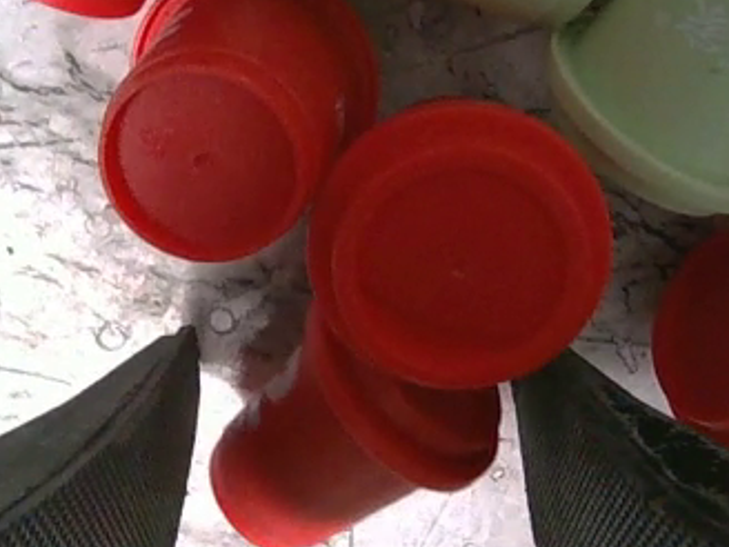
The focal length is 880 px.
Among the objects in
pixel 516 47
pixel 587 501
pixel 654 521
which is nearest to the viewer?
pixel 654 521

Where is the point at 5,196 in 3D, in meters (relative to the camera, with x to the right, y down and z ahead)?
(-0.060, -0.013, 0.146)

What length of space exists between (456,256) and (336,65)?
0.100 ft

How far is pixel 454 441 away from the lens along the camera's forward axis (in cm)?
12.1

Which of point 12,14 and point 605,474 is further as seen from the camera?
point 12,14

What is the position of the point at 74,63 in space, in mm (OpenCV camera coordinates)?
(-46, -33, 137)

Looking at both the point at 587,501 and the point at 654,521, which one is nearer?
the point at 654,521

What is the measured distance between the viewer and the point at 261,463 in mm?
131

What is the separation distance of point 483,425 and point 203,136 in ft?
0.19

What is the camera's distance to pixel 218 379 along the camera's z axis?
158 mm

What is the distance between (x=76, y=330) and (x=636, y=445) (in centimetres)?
10.2

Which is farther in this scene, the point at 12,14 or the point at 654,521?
the point at 12,14

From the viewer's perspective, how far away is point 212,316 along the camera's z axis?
0.502 feet

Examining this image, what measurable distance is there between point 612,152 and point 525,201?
15 millimetres

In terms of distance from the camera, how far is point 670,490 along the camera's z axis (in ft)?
0.27

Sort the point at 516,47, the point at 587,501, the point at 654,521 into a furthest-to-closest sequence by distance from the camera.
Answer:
the point at 516,47, the point at 587,501, the point at 654,521

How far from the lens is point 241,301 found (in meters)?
0.15

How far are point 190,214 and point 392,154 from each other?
25mm

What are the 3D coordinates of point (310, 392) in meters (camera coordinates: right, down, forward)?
(-0.008, 0.017, 0.124)

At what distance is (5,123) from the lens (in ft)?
0.46

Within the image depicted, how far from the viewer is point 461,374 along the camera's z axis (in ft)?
0.35

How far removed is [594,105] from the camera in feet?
0.35

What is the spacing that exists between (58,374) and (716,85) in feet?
0.39
